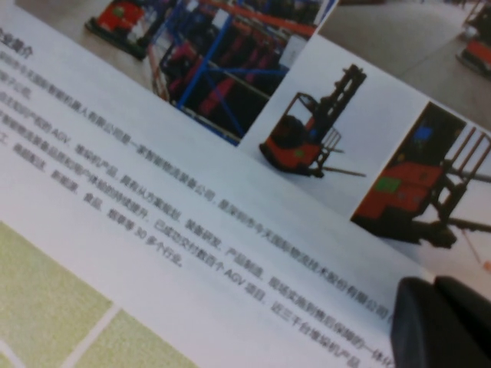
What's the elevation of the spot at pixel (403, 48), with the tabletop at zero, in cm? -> About 0.0 centimetres.
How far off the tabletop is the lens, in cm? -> About 13.6 centimetres.
